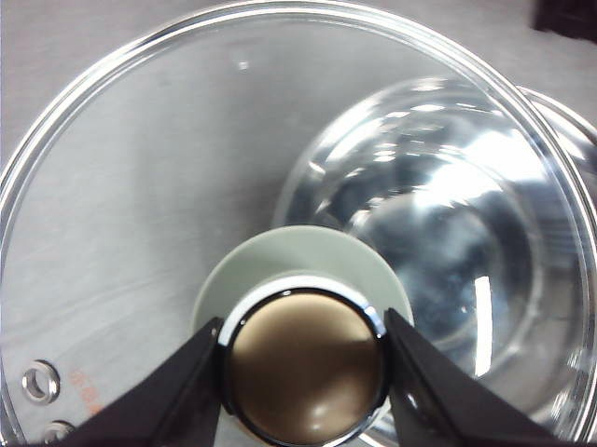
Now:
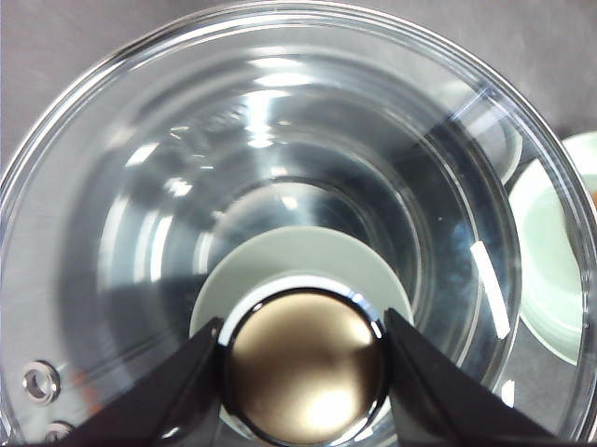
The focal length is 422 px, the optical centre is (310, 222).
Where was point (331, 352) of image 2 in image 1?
moved
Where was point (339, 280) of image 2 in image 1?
moved
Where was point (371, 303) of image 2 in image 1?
moved
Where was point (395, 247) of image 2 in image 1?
[527, 272]
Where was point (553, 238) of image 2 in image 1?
out of view
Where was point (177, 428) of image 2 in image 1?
on the gripper
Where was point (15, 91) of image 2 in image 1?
[215, 57]
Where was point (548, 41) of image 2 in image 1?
out of view
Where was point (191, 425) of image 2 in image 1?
on the gripper
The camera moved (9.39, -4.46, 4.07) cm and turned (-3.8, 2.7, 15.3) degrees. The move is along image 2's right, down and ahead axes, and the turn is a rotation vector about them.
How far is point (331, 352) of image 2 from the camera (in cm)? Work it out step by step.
In image 1: it moved, so can't triangulate
Depth ~ 9.8 cm
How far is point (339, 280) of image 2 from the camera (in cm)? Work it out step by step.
In image 1: it moved, so can't triangulate
Depth ~ 11.2 cm
